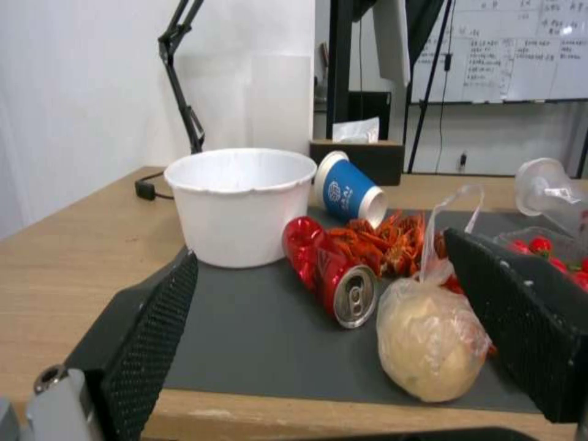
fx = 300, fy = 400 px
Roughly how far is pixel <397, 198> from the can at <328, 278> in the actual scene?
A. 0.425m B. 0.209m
A
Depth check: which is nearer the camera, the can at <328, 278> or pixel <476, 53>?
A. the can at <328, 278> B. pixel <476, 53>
A
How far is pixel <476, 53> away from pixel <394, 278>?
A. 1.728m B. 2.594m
B
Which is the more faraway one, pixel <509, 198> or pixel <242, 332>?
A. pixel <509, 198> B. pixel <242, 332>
A
